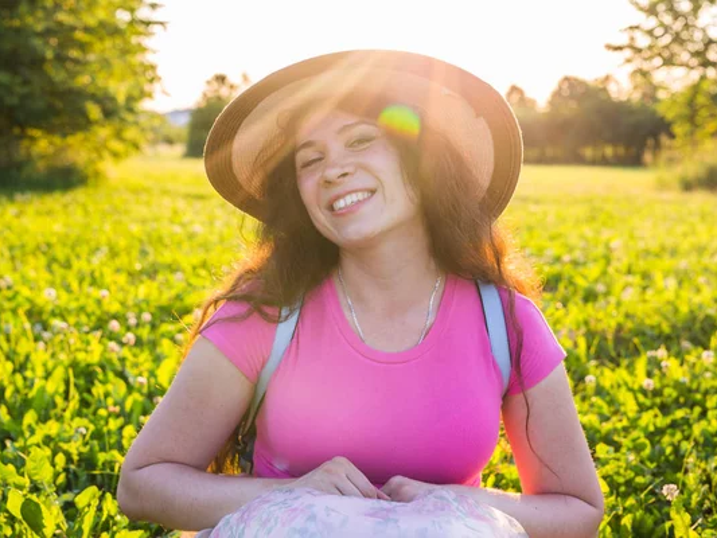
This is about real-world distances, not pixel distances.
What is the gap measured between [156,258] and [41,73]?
42.2ft

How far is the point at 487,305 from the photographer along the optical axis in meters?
2.19

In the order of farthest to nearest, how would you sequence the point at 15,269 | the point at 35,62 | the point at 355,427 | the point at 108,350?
the point at 35,62, the point at 15,269, the point at 108,350, the point at 355,427

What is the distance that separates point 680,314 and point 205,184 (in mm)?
18342

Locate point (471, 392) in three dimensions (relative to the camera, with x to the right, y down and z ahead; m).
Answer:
(0.30, 0.33, 2.10)

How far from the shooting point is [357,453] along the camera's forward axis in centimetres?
211

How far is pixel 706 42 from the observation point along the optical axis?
38.6 meters

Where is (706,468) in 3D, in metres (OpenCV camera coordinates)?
(1.37, 0.79, 3.09)

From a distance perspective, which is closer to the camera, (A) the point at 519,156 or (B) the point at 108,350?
(A) the point at 519,156

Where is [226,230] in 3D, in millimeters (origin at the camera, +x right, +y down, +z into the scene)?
(-1610, -468, 9519)

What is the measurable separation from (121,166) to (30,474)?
27640 mm

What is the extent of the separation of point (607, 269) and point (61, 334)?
467 centimetres

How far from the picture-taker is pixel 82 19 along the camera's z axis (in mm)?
17888

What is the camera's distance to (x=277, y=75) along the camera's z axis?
218 cm

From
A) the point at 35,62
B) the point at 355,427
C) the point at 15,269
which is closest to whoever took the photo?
the point at 355,427

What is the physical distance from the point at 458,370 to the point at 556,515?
1.49 feet

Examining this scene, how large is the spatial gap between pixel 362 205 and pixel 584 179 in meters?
35.0

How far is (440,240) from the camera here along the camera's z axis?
7.53 feet

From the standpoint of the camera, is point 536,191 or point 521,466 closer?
point 521,466

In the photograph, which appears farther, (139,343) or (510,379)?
(139,343)

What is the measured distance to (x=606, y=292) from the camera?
6.13 meters

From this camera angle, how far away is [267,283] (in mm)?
2225

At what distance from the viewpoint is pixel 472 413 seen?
2.11 m
